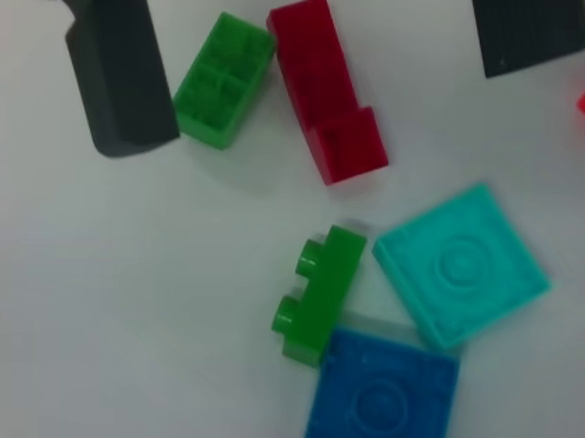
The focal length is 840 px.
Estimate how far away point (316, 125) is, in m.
0.219
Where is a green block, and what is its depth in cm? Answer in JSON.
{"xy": [223, 81], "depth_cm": 21.9}
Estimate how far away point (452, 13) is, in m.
0.241
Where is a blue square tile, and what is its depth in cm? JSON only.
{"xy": [383, 401], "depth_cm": 19.8}
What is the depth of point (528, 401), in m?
0.210
